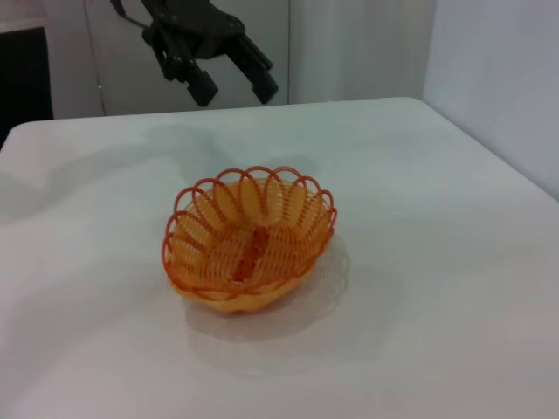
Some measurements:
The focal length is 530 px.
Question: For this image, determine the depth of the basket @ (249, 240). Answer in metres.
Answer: Roughly 0.499 metres from the viewpoint.

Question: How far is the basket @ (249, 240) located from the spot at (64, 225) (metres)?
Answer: Roughly 0.191 metres in a straight line.

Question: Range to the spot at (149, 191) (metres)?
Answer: The depth is 0.593 metres.

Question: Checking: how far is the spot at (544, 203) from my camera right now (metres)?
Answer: I'd estimate 0.591 metres.

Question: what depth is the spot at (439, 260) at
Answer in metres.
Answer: The spot at (439, 260) sits about 0.493 metres away.

